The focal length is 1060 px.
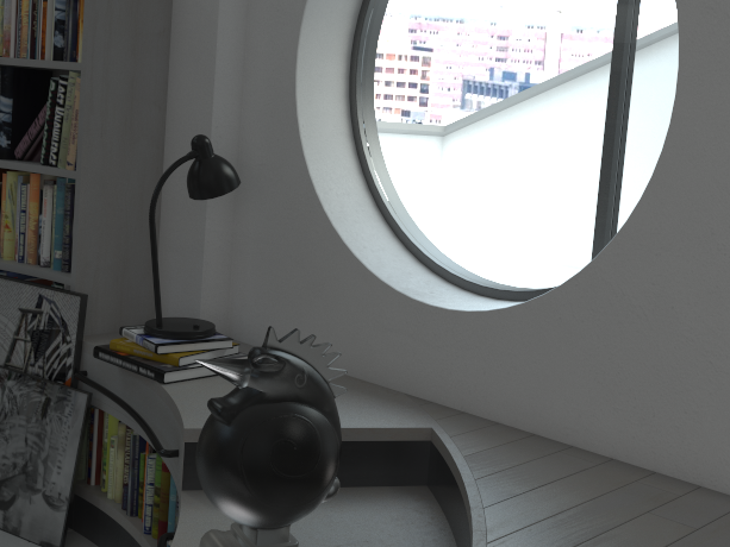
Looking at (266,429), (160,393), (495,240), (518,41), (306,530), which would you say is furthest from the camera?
(518,41)

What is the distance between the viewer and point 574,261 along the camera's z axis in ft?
75.0

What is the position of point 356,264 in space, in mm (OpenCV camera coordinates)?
(-26, -30, 3518)

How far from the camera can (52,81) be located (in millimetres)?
3857

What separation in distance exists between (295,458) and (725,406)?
3.62 ft

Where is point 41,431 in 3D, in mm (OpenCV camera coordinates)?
(-1126, 548, 3820)

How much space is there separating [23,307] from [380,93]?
2969 centimetres

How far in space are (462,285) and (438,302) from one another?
23cm

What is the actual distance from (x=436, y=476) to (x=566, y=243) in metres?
20.4

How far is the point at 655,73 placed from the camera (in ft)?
125

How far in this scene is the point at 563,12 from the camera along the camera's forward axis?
32.6 m

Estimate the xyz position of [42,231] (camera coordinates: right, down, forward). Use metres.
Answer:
(-1.19, -0.16, 4.00)

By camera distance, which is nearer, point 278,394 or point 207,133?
point 278,394

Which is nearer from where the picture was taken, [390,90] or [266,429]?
[266,429]

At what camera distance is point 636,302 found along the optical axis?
2791 mm

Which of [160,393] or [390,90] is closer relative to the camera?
[160,393]

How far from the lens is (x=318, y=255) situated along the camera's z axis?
3642 mm

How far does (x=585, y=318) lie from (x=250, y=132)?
60.5 inches

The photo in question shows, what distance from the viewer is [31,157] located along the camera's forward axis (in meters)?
4.08

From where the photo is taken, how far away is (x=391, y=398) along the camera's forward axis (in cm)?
332

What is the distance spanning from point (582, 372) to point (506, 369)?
0.27 metres

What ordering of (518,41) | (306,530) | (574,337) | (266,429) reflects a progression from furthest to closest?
(518,41)
(574,337)
(306,530)
(266,429)

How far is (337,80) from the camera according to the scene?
3.81m
